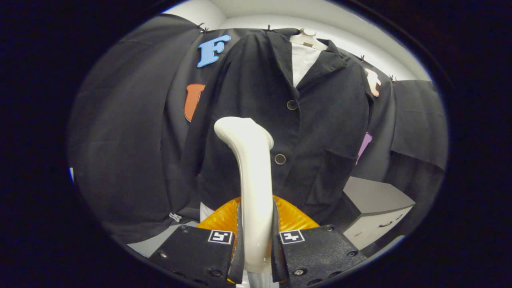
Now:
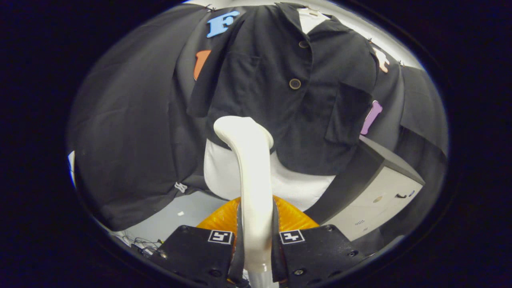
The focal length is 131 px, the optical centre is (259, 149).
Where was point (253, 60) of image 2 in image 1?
hidden
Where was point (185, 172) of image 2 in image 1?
[179, 205]
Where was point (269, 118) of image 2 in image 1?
hidden
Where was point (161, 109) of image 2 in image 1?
[153, 146]
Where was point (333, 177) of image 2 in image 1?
hidden
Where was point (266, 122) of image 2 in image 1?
hidden
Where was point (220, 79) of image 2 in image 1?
[206, 151]
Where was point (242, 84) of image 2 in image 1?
[227, 159]
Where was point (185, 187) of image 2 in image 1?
[179, 217]
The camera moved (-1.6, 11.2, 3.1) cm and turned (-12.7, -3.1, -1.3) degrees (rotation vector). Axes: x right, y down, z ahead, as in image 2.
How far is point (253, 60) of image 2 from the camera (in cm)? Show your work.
In image 1: hidden, so can't triangulate
Depth ~ 20.4 cm
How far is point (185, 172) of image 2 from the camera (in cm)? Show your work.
In image 1: (179, 205)
Lens distortion: too large to triangulate
Depth ~ 114.9 cm
